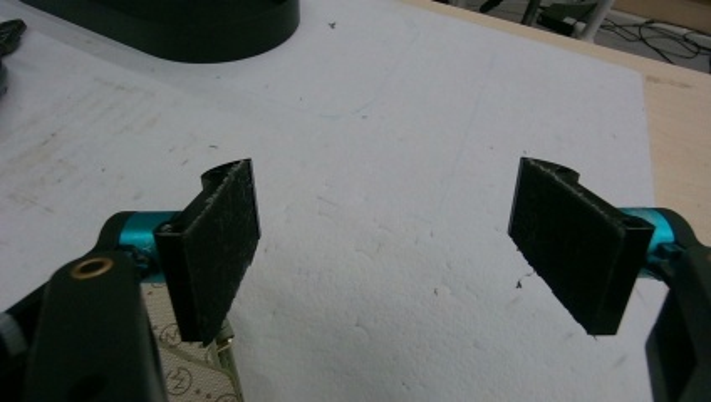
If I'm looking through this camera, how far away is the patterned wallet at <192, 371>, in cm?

About 14.7 cm from the camera.

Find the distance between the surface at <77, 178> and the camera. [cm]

Its depth is about 20.4 cm.

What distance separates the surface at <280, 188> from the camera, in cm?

It's 21.0 cm away.

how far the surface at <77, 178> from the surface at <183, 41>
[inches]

It comes to 5.0 in.

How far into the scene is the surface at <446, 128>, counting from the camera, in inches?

Around 10.0 in.

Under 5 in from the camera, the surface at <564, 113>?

No

